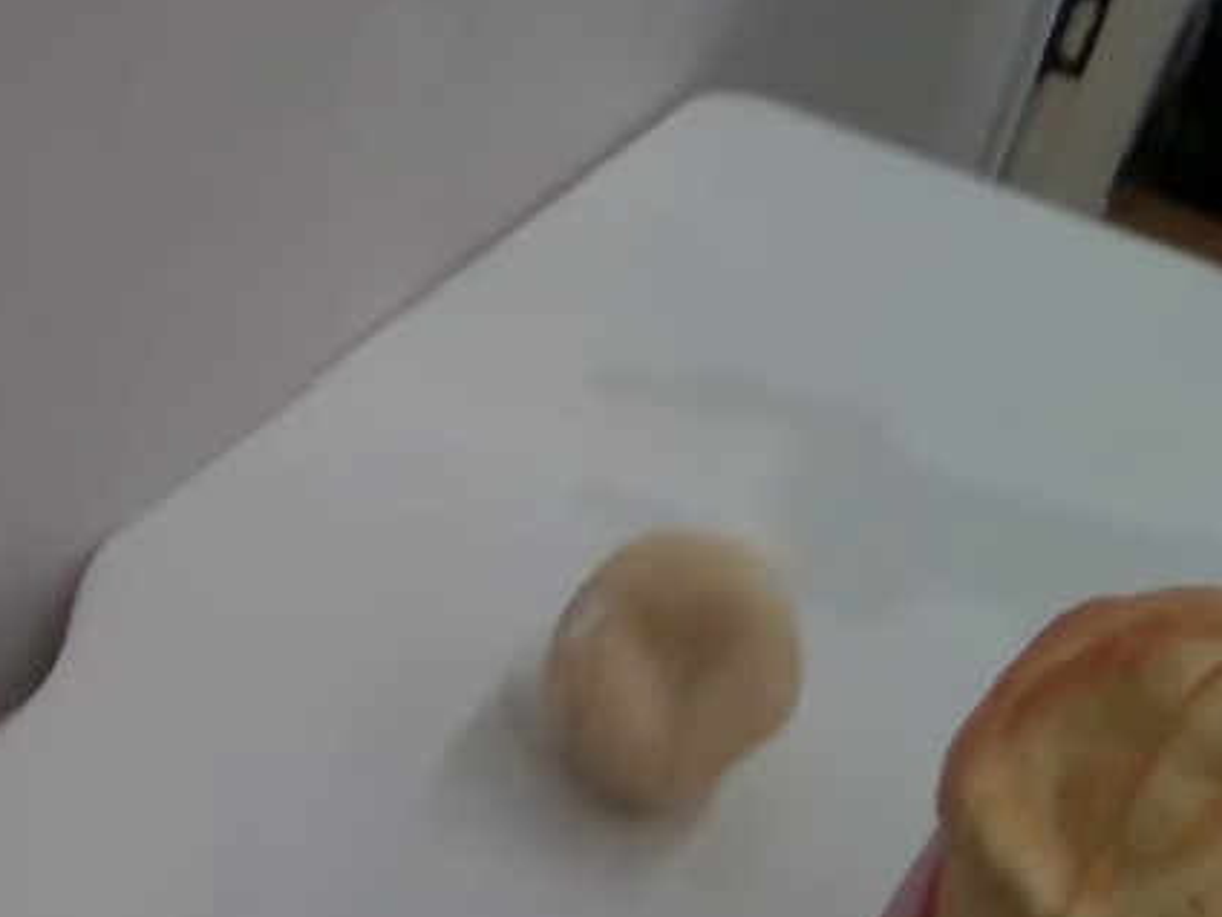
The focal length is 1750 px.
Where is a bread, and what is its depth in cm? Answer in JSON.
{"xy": [675, 647], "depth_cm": 40.3}
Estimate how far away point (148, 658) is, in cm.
43.7
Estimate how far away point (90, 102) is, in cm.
39.3
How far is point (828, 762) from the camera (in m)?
0.428
